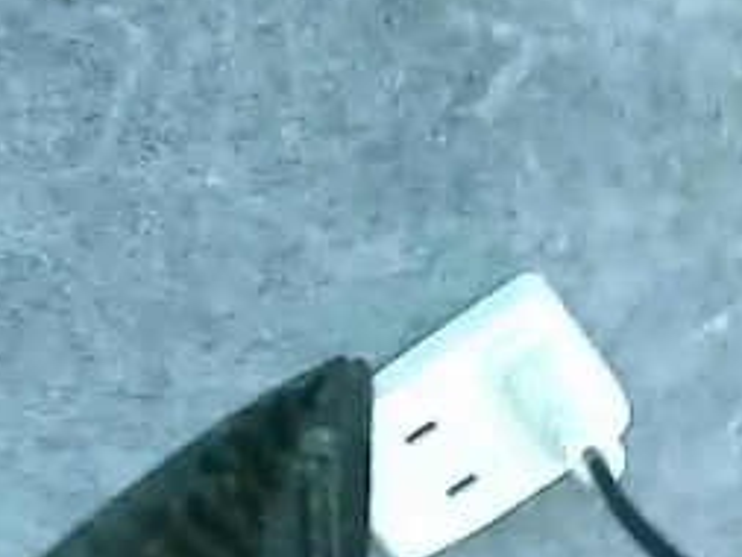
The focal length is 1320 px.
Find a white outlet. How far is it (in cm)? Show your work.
Position in the image: (479, 444)
Opposite edges: (437, 329), (517, 505)
Size in the image = √((517 − 437)² + (505 − 329)²) = 193 px
Real size ≈ 3.3 cm
Depth = focal length × real size ÷ size in the image = 1320 × 3.3 ÷ 193 = 22.6 cm
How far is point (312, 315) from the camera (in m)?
0.24
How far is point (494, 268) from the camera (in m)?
0.23
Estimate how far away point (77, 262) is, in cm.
24.0
